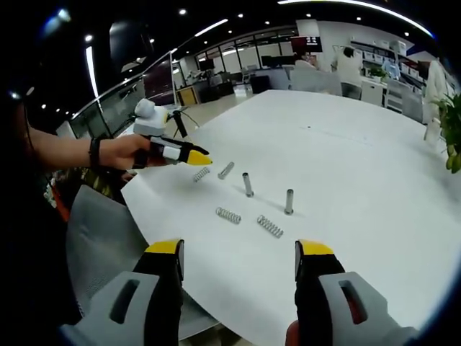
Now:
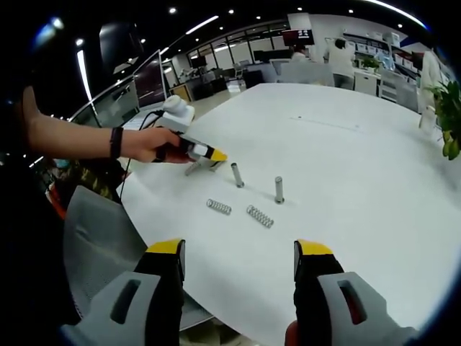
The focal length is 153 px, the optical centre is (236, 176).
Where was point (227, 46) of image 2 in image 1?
[236, 50]
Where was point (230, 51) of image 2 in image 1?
[238, 55]
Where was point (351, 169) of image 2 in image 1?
[358, 181]
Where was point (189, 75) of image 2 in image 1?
[196, 77]
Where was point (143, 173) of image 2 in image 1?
[149, 176]
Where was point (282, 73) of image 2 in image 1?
[291, 80]
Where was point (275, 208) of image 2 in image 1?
[284, 219]
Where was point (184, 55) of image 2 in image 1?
[192, 57]
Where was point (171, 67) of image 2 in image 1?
[178, 68]
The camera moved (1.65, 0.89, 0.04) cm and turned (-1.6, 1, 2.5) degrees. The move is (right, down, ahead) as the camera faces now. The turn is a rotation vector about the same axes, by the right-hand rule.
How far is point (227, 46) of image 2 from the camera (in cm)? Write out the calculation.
In image 1: (236, 50)
Lens distortion: too large to triangulate
Depth ≈ 424.5 cm
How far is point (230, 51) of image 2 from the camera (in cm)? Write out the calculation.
In image 1: (238, 55)
Lens distortion: too large to triangulate
Depth ≈ 438.4 cm
